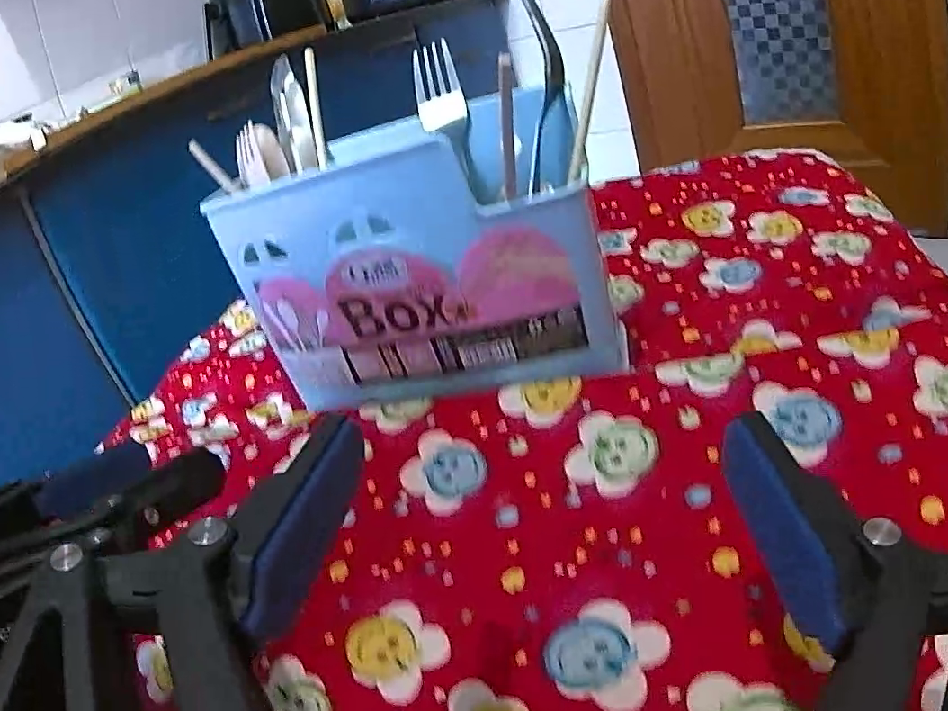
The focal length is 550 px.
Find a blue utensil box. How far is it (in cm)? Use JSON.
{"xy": [387, 287], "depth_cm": 24.1}
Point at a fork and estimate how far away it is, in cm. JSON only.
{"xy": [442, 104], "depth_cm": 26.4}
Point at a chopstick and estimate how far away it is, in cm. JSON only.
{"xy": [576, 162], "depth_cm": 24.5}
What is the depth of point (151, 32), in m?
0.95
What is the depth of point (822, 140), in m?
1.24
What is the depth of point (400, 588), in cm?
18.0
